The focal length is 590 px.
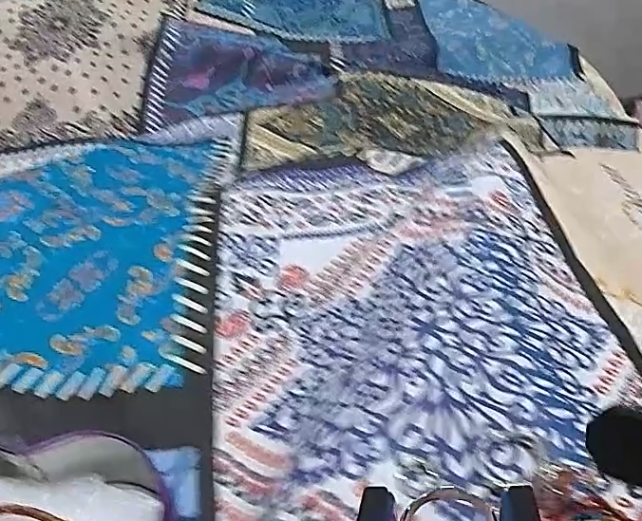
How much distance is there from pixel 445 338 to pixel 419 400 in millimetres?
29

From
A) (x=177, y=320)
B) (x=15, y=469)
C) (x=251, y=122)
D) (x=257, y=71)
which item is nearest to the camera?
(x=15, y=469)

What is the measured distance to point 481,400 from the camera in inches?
6.86

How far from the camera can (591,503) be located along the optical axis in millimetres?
144

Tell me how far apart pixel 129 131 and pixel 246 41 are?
0.662ft

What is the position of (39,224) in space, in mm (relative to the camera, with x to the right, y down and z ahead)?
(-159, -25, 300)

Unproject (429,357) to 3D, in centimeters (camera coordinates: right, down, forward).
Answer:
(3.5, 3.2, 18.6)

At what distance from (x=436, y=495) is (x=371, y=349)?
6.6 centimetres

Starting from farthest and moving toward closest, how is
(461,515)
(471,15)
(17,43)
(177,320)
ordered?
(471,15) → (17,43) → (177,320) → (461,515)

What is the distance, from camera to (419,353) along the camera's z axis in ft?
0.619

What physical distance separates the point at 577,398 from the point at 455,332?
0.048 meters

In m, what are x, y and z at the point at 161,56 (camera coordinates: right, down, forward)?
(-0.177, -0.220, 0.587)

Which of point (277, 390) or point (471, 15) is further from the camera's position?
point (471, 15)

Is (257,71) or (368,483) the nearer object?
(368,483)

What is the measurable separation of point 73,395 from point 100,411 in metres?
0.016

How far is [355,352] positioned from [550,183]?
16.3cm

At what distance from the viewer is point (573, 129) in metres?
0.573

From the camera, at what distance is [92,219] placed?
309 mm

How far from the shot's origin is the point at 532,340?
19.5 cm

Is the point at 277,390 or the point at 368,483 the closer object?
the point at 368,483

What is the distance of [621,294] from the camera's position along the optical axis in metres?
0.223

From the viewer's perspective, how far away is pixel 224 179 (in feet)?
1.183

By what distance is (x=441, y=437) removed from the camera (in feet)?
0.537
